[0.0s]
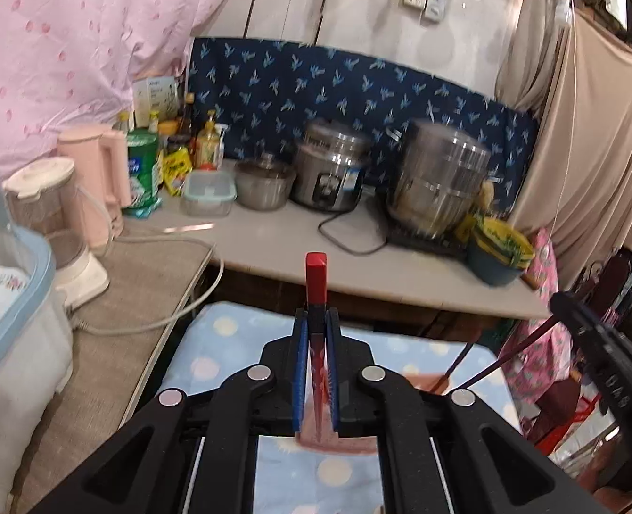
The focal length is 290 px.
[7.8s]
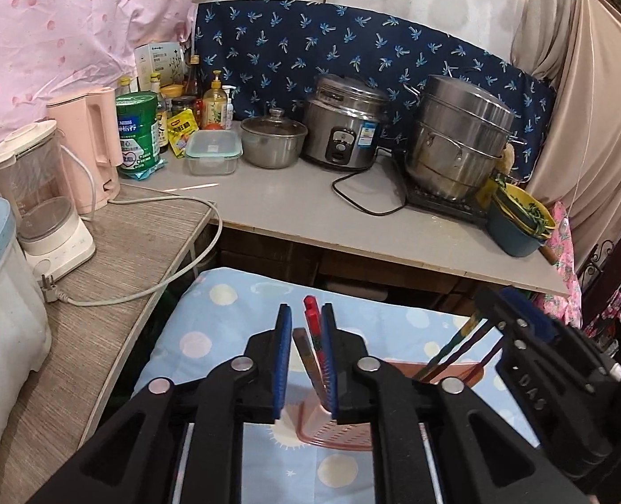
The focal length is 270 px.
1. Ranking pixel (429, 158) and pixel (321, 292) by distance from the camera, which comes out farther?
Pixel (429, 158)
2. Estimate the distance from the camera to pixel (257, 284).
47.5 cm
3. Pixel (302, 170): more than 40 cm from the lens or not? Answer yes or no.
Yes
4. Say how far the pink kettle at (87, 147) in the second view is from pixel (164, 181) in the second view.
24.8 cm
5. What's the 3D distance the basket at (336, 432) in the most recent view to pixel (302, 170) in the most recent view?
66.1 cm
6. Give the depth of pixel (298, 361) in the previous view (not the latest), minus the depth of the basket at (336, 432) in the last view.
-14.7 cm
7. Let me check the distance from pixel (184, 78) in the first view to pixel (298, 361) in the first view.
121.7 cm
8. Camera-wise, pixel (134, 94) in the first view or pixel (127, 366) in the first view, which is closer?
Pixel (127, 366) in the first view
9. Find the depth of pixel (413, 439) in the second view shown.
4.6 cm
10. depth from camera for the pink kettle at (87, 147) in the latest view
35.0 cm
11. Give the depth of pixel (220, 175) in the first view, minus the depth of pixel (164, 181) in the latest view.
23.4 cm
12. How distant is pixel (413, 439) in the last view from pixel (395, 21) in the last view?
103.8 cm
